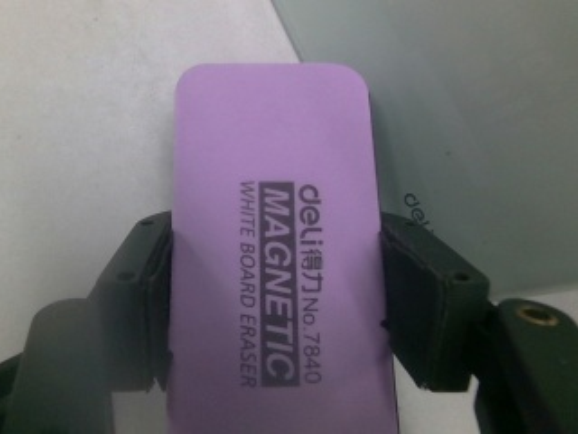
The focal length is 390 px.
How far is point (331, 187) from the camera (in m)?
0.09
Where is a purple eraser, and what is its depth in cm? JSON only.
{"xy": [282, 364], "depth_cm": 7.8}
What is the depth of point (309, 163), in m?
0.09
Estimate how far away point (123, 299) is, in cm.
7.0
